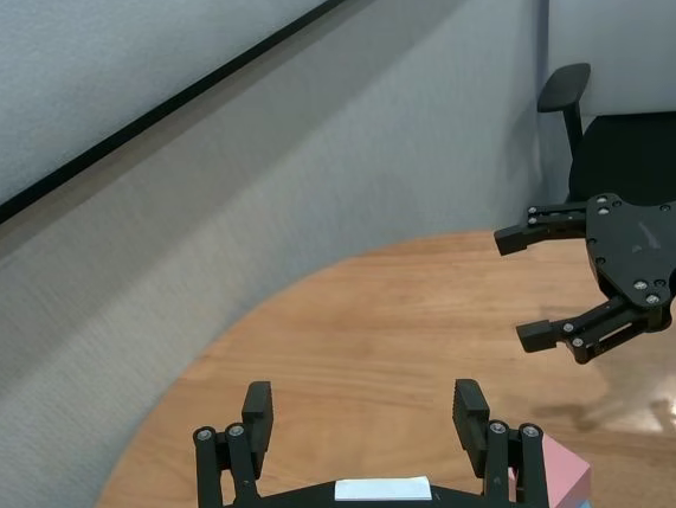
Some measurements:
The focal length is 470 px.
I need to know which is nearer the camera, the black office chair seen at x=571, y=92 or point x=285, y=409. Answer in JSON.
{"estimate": "point x=285, y=409"}
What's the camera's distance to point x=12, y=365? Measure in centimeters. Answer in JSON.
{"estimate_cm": 38.0}
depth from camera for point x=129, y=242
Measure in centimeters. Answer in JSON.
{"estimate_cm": 44.7}
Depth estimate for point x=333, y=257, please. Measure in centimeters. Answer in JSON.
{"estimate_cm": 69.2}
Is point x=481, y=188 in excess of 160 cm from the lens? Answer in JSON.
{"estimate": false}
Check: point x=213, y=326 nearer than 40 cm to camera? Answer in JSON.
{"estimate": false}
